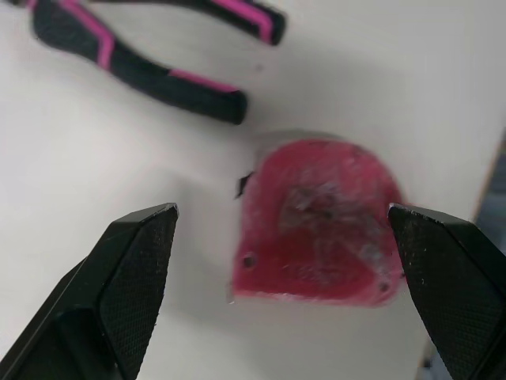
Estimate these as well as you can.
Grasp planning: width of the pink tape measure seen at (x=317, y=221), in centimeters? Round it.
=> 5 centimeters.
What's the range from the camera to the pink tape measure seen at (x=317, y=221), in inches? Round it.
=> 4 inches.
